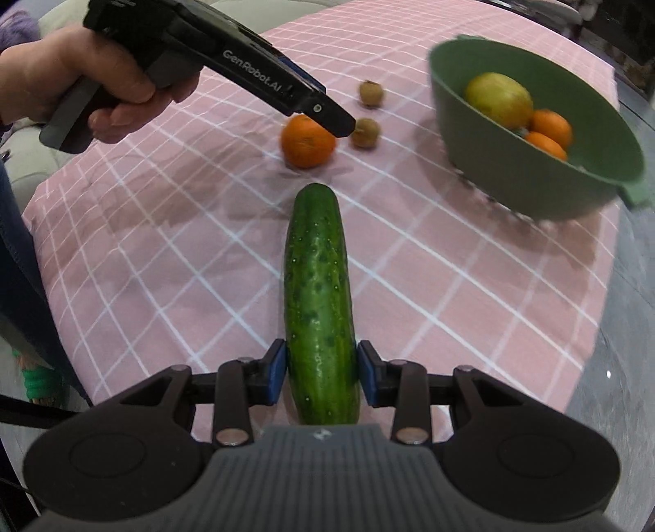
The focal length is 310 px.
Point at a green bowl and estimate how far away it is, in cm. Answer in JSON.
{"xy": [533, 183], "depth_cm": 15.2}
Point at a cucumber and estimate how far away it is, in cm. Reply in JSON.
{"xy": [321, 346], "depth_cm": 12.5}
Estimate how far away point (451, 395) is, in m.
0.08
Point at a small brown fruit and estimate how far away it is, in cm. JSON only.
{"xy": [367, 131], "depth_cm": 23.2}
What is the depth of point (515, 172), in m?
0.15
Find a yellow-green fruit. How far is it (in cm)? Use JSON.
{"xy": [499, 96], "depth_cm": 19.7}
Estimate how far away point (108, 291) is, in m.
0.22
